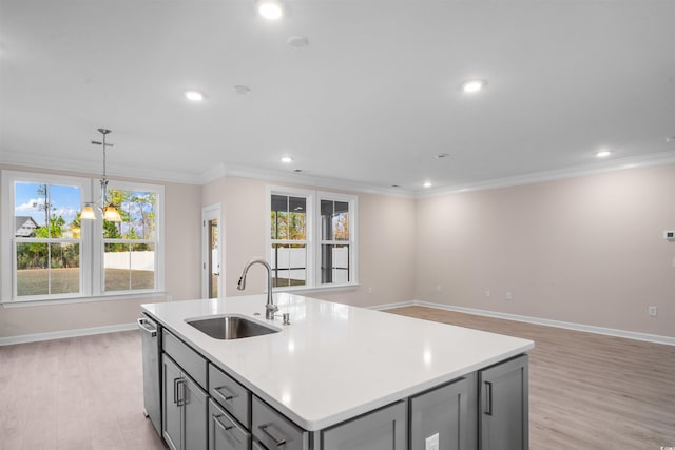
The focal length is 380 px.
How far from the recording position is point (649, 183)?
509cm

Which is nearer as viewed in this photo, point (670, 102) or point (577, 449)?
point (577, 449)

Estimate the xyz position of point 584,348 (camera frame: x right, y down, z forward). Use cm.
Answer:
(307, 153, 467)

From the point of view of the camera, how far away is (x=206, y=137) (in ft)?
14.0

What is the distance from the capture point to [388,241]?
25.6 feet

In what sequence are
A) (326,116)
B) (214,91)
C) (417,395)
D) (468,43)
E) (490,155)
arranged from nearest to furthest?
(417,395) < (468,43) < (214,91) < (326,116) < (490,155)

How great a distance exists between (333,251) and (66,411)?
4.78m

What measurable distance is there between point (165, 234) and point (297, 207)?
2223 millimetres

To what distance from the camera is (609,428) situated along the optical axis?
2623mm

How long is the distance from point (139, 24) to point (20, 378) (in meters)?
3.63

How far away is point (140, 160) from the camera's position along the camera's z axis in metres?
5.35

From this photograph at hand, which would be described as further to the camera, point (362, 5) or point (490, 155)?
point (490, 155)

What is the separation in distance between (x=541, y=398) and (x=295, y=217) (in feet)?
14.9

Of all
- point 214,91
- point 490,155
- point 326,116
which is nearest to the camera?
point 214,91

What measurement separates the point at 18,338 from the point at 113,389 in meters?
2.68

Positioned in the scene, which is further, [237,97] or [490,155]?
[490,155]

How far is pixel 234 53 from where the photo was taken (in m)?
2.40

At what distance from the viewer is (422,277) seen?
8.11 m

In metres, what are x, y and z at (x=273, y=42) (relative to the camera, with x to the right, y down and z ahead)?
(-0.39, -1.11, 2.28)

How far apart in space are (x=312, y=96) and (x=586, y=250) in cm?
492

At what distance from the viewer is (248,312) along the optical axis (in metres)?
2.57

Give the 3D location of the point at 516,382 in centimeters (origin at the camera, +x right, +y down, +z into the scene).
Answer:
(80, 70, 168)

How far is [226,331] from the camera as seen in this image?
2.54 meters
